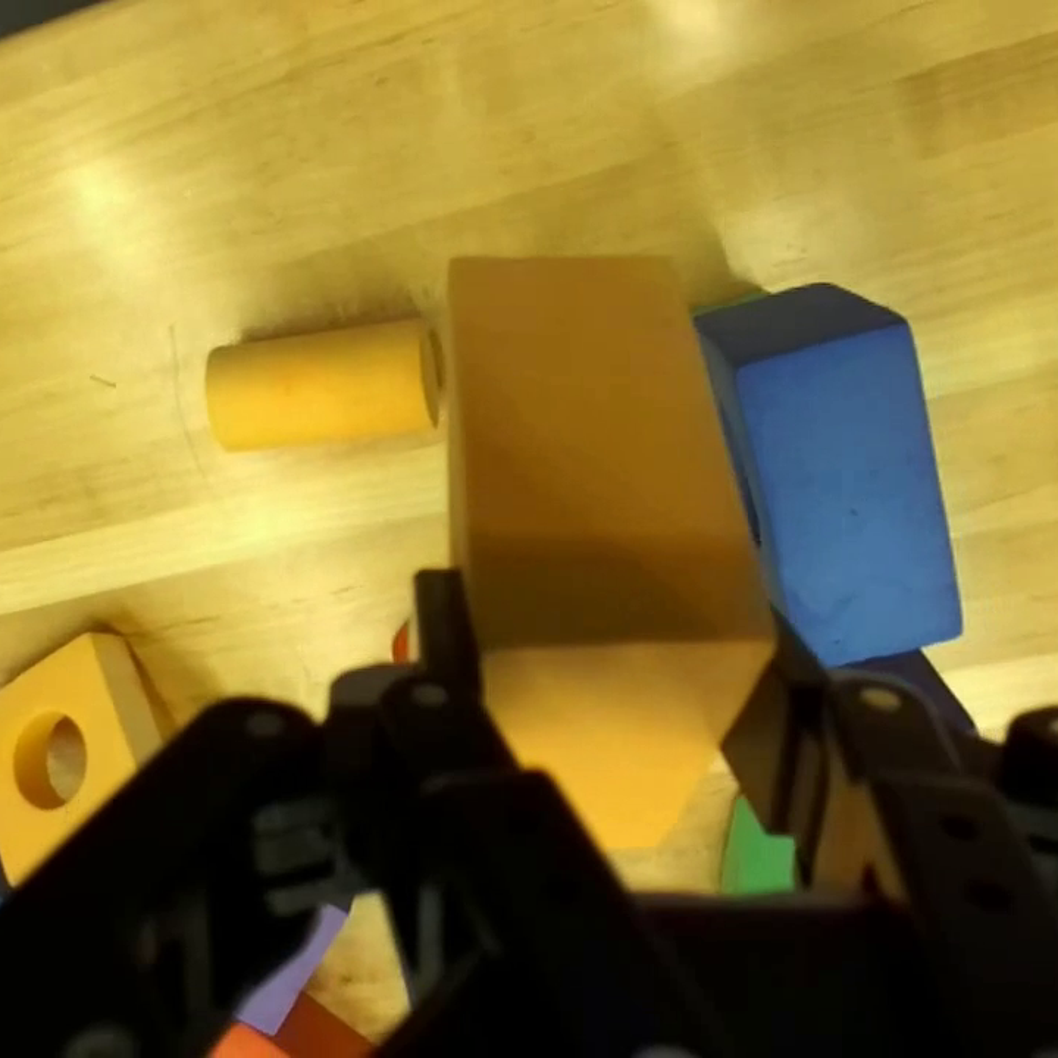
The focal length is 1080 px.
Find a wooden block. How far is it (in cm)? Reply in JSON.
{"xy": [594, 443], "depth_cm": 14.6}
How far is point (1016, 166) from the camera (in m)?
0.343
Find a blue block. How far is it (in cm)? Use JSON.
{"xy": [851, 485], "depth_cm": 23.2}
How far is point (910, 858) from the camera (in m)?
0.091
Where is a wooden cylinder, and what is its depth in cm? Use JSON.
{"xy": [322, 385], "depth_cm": 35.8}
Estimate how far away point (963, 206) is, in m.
0.349
